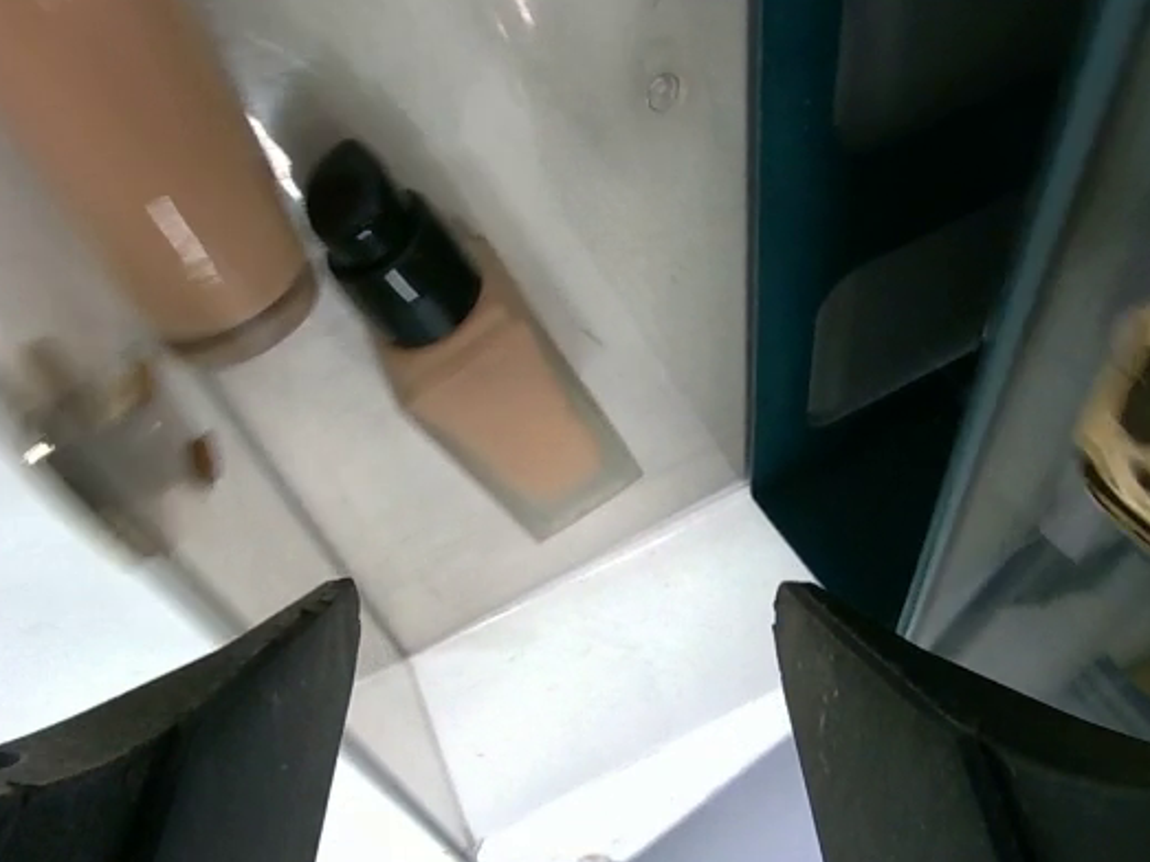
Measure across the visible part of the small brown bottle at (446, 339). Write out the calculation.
True span ≈ 2.9 cm
Endpoints: (389, 379), (518, 291)
Apparent span = √((518 - 389)² + (379 - 291)²) = 156 px
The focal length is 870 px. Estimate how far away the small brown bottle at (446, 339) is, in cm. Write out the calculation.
Distance from the camera = focal length × true span / apparent span = 870 × 2.9 / 156 = 16.2 cm
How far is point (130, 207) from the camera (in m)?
0.117
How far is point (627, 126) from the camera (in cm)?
18.4
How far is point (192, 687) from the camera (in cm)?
9.5
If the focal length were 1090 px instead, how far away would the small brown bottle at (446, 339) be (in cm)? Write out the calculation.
Distance from the camera = focal length × true span / apparent span = 1090 × 2.9 / 156 = 20.3 cm
